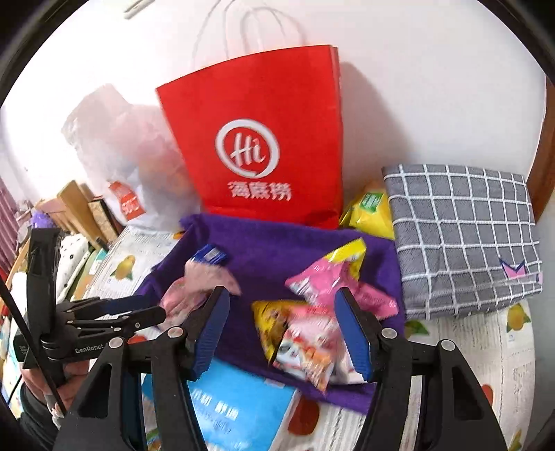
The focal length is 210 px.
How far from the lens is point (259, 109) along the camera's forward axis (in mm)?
202

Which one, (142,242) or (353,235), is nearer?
(353,235)

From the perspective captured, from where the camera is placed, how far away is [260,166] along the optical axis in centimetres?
25.8

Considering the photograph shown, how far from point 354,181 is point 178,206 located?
0.321 metres

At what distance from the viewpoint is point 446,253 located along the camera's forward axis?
22.5 centimetres

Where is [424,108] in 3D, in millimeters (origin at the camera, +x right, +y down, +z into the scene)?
(222, -199, 233)

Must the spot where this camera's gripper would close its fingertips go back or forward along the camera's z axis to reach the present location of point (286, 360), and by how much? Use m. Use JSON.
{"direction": "forward", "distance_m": 0.055}

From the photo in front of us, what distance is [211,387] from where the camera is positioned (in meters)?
0.151

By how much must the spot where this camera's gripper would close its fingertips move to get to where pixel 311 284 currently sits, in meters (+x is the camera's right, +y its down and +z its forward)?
(0.030, 0.015, 0.091)

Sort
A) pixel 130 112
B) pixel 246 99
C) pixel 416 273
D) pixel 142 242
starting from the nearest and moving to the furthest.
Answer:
pixel 246 99, pixel 416 273, pixel 130 112, pixel 142 242

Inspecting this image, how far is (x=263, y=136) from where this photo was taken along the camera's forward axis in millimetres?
226

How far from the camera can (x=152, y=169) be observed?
0.289 meters

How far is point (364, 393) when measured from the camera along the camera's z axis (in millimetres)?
149

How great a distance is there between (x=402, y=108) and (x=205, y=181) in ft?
1.083

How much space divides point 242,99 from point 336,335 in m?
0.255

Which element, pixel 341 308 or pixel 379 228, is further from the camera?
pixel 379 228

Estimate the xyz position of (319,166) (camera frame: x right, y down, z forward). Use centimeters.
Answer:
(4.5, -8.2, 24.0)

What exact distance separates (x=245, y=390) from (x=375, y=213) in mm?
273

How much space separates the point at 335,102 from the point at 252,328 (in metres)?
0.273

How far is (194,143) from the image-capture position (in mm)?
253

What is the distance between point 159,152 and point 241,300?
0.277 metres

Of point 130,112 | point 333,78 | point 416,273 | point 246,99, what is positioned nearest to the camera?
point 333,78

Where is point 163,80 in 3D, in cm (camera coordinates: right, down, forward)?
(-22.4, -29.5, 27.7)

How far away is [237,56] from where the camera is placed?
239mm

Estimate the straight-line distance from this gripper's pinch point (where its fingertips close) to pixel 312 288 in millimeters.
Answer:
97

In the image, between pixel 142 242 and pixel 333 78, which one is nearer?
pixel 333 78

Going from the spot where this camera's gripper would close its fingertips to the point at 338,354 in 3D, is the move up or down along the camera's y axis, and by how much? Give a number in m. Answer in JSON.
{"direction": "down", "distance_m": 0.077}
